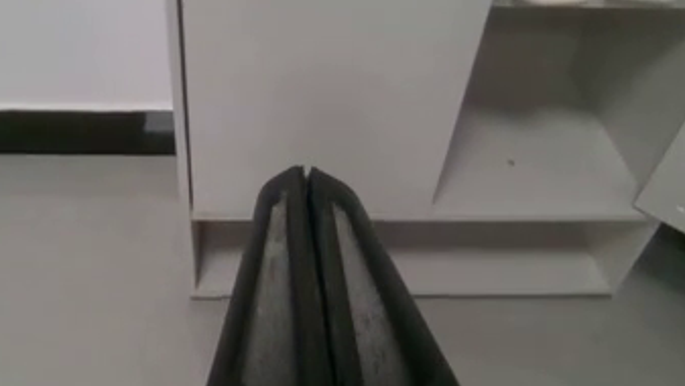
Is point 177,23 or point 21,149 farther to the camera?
point 21,149

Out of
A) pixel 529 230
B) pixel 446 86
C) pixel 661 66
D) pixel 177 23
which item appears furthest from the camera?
pixel 529 230

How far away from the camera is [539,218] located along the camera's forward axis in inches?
29.88

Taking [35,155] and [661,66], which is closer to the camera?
[661,66]

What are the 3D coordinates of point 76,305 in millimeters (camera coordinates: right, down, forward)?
(-319, 135, 755)

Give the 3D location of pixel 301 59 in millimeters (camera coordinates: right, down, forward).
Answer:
(-37, -111, 563)

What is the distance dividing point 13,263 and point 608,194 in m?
0.716

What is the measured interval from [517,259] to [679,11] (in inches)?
12.74

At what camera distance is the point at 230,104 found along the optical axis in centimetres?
57.9

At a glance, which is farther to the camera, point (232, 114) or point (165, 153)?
point (165, 153)

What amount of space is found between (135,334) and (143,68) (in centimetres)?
35.5

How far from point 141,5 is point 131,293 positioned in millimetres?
357

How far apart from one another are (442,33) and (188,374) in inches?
17.40

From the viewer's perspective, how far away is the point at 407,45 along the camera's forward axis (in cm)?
57.4

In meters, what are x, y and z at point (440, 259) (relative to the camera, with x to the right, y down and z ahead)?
(0.116, 0.082, 0.845)

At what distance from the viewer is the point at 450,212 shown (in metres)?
0.742

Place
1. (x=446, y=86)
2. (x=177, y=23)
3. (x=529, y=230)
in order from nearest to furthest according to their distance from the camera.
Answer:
(x=177, y=23), (x=446, y=86), (x=529, y=230)

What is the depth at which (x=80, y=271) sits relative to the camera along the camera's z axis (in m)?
0.791

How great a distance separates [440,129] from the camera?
644 mm

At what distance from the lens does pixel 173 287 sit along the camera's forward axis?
2.605ft

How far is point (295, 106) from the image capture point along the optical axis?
0.595m

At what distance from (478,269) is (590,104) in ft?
0.859

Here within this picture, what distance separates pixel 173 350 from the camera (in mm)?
733
